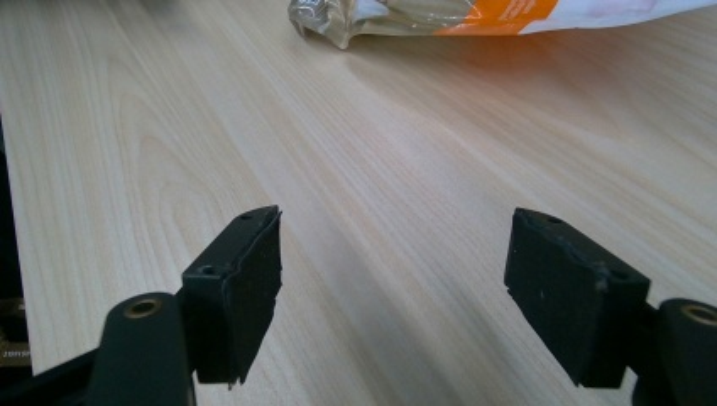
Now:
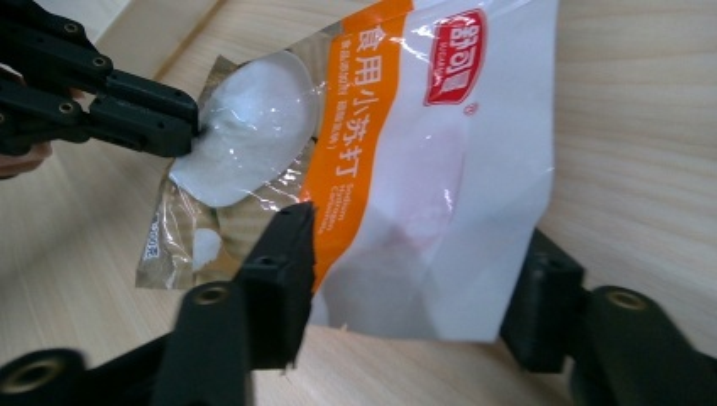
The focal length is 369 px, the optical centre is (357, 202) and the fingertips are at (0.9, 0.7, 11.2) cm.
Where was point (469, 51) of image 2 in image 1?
out of view
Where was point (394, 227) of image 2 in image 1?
[592, 12]
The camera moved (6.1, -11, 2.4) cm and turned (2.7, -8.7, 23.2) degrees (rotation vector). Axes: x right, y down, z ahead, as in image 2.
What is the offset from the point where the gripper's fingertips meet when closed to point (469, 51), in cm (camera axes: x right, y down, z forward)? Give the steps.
Match in image 1: out of view, so can't triangulate
Depth by eye ≈ 13.0 cm
Right of the camera = (x − centre x) × depth ÷ focal length = (469 − 357) × 13.0 ÷ 369 = 3.9 cm
Down from the camera = (y − centre y) × depth ÷ focal length = (51 − 202) × 13.0 ÷ 369 = -5.3 cm
Offset = (right, down, depth) − fingertips = (3.9, -5.3, 13.0) − (0.9, 0.7, 11.2) = (3.0, -6.0, 1.8) cm
Between the fingers? no
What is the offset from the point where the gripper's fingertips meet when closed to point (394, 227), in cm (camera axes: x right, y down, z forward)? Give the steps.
Match in image 1: (592, 12)
Lens distortion: small
With the camera's turn undone = (592, 12) rotated by (-2.7, 8.7, -23.2) degrees = (567, -77)
Parallax in y = -77 − 227 = -304 px
Pixels from centre = -77 − 202 = -279 px
Depth = (focal length × move down − pixels from centre × move ahead) ÷ parallax = (369 × (-11) − (-279) × 2.4) ÷ (-304) = (-4059 − (-669.6)) ÷ (-304) = -3389.4 ÷ (-304) = 11.1 cm
Right of the camera = (x − centre x) × depth ÷ focal length = (394 − 357) × 11.1 ÷ 369 = 1.1 cm
Down from the camera = (y − centre y) × depth ÷ focal length = (227 − 202) × 11.1 ÷ 369 = 0.8 cm
Offset = (right, down, depth) − fingertips = (1.1, 0.8, 11.1) − (0.9, 0.7, 11.2) = (0.2, 0.1, -0.1) cm
Between the fingers? yes
